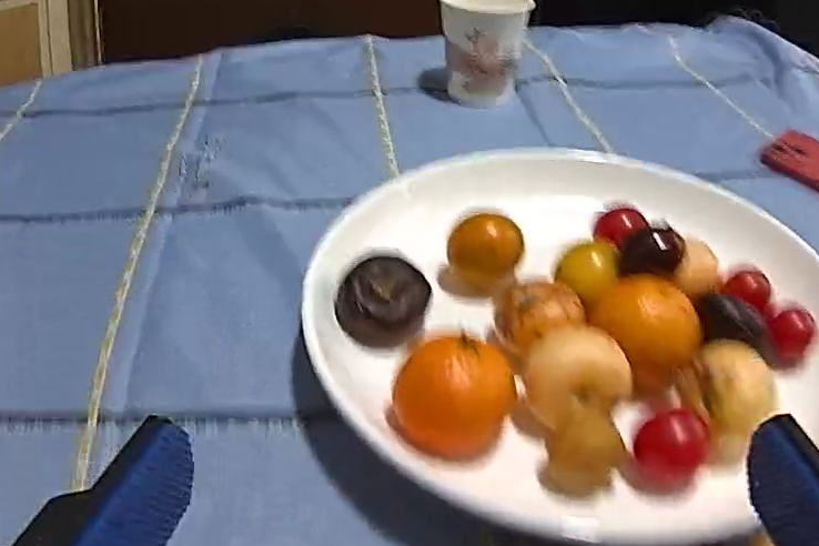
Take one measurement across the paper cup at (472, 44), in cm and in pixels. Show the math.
Real size ≈ 5.9 cm
Edges: (445, 44), (522, 44)
Apparent size = 522 - 445 = 77 px
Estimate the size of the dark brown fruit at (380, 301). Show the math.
Real size ≈ 4.2 cm
Edges: (360, 343), (402, 258)
Apparent size = √((402 - 360)² + (343 - 258)²) = 95 px
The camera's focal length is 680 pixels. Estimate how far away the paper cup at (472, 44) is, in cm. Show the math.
Depth = focal length × real size / apparent size = 680 × 5.9 / 77 = 52.1 cm
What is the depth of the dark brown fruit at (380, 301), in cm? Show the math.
Depth = focal length × real size / apparent size = 680 × 4.2 / 95 = 30.1 cm
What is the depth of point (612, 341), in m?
0.257
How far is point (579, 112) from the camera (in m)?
0.534
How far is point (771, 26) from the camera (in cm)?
142.3
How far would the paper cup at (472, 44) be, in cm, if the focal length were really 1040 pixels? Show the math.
Depth = focal length × real size / apparent size = 1040 × 5.9 / 77 = 79.7 cm
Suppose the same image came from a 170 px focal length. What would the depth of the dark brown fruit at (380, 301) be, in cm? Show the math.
Depth = focal length × real size / apparent size = 170 × 4.2 / 95 = 7.5 cm
